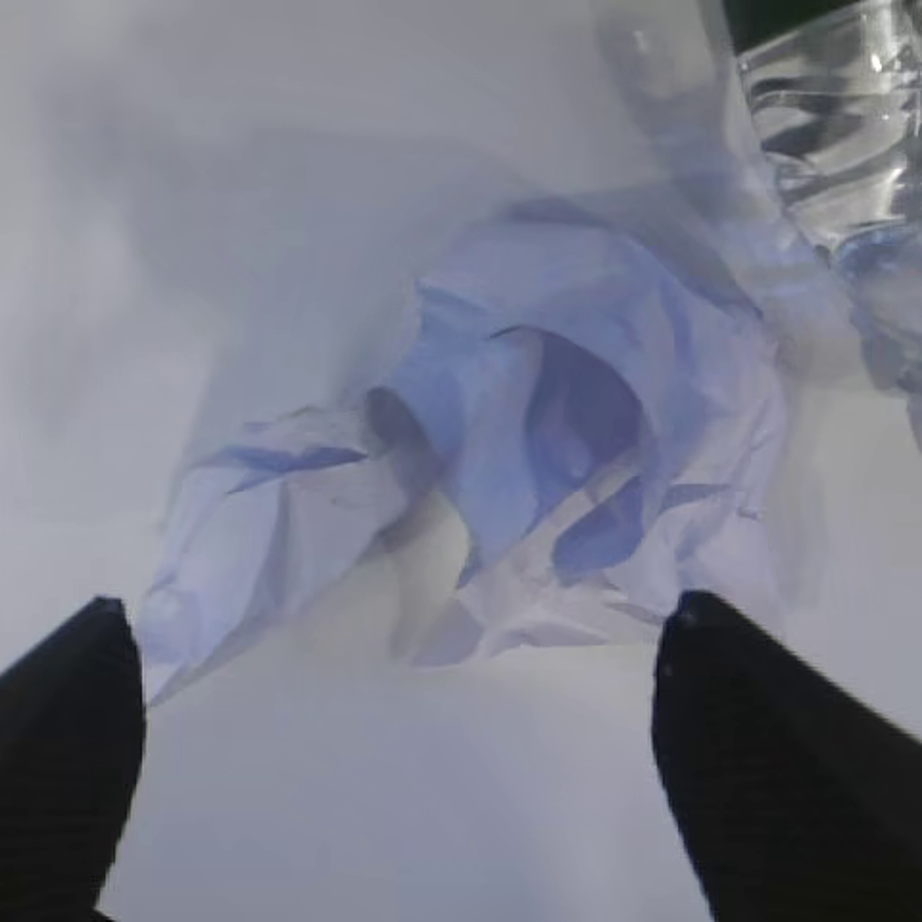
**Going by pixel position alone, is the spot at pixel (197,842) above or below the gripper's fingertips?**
The spot at pixel (197,842) appears below the gripper's fingertips in the image.

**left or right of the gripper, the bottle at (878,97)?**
Right!

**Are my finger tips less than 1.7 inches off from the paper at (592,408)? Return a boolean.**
false

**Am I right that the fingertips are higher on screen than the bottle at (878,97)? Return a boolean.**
False.

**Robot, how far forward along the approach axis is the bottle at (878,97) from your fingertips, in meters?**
About 0.079 meters, forward only.

